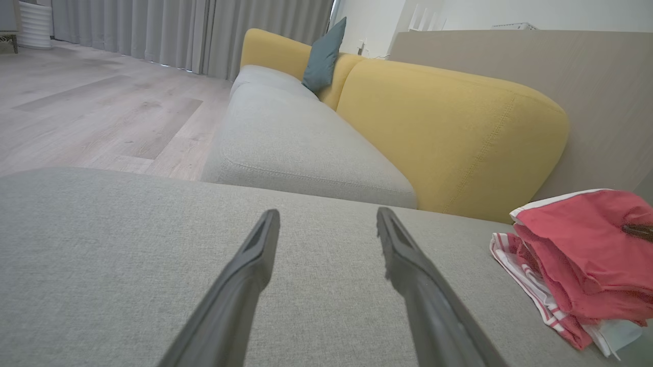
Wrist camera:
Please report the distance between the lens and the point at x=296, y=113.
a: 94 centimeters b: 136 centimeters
a

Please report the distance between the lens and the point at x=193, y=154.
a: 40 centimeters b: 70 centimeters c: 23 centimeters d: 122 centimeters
d

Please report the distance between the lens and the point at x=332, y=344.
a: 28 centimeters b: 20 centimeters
b

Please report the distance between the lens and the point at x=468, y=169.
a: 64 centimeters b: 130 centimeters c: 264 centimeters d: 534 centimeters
a

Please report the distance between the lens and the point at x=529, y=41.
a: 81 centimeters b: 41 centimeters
a

